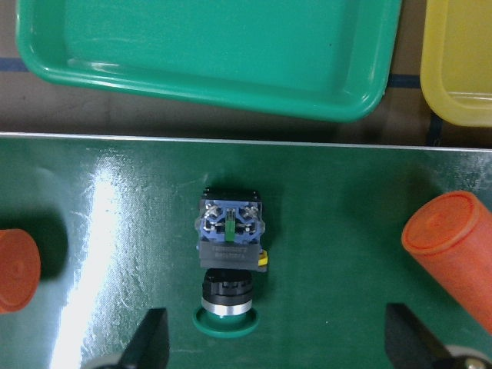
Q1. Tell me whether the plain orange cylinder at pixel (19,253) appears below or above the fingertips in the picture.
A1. Above.

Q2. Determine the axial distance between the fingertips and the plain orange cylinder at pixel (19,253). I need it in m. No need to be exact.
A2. 0.04 metres.

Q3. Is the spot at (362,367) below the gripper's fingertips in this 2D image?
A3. Yes.

